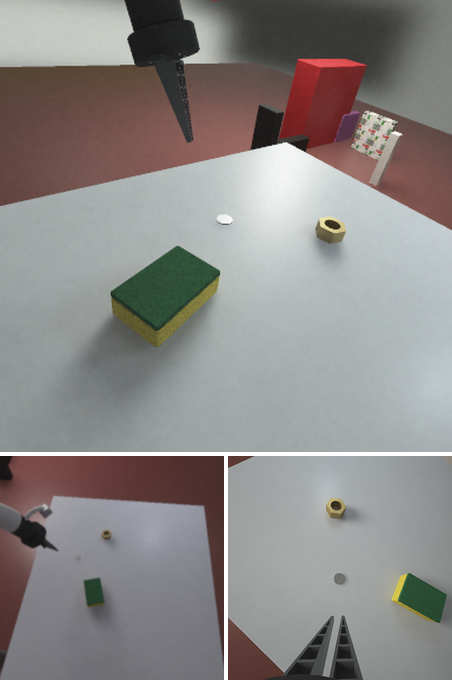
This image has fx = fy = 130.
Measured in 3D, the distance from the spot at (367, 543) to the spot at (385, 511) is 4.2 in.
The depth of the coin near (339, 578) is 10.9 in.
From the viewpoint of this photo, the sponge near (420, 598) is 10.0 in away.
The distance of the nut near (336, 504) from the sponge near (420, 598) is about 10.9 in.
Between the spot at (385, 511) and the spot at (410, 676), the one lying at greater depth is the spot at (385, 511).
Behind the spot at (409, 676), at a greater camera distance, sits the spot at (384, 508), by 3.4 in.
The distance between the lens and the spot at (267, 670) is 37.4 in.
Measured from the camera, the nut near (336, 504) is 12.2 in away.
